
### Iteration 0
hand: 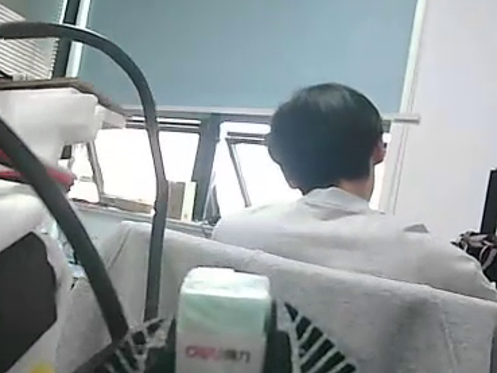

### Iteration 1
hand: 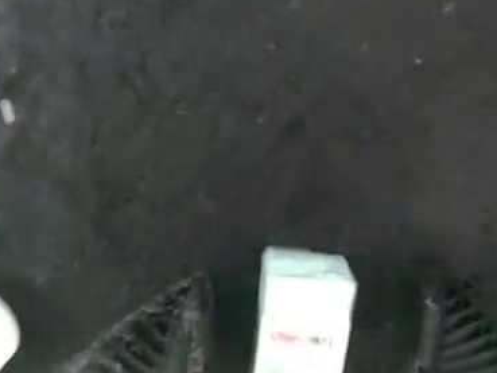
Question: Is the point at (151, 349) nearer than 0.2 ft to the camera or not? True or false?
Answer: False

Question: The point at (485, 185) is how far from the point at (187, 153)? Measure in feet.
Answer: Best guess: 0.2 ft.

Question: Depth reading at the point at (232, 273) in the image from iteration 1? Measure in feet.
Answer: 0.4 ft, roughly.

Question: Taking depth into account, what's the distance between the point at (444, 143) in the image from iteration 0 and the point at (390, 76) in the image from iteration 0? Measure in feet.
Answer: Estimated: 1.1 ft.

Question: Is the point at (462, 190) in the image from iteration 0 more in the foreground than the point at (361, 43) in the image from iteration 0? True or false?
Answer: True

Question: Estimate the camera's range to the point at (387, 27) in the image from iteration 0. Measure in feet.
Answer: Roughly 6.9 ft from the viewpoint.

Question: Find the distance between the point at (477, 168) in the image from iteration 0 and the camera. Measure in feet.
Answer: The point at (477, 168) in the image from iteration 0 sits about 5.9 ft away.

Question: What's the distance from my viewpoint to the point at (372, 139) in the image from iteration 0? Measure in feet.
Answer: I'd estimate 2.7 ft.

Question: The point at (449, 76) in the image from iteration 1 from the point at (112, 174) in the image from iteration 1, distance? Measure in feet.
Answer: roughly 0.2 ft

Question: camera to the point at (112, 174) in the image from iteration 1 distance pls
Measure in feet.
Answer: 0.4 ft from the camera.

